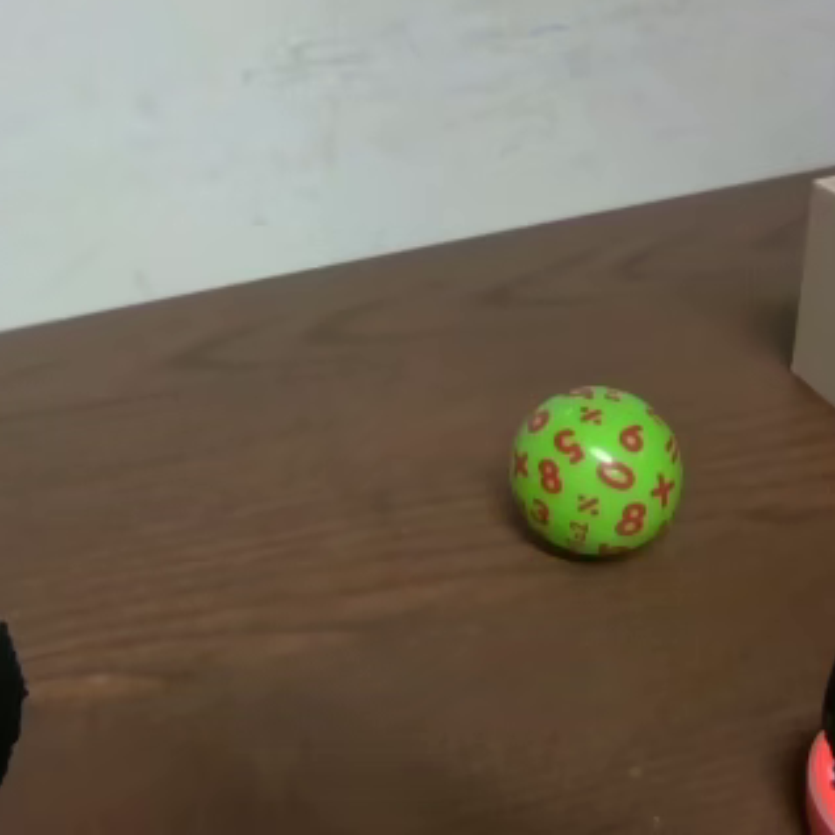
How far is the green numbered ball from where the picture was taken (centimeters)?
30.9 centimetres.
the green numbered ball, width
Use centimeters.
6.3 centimetres.
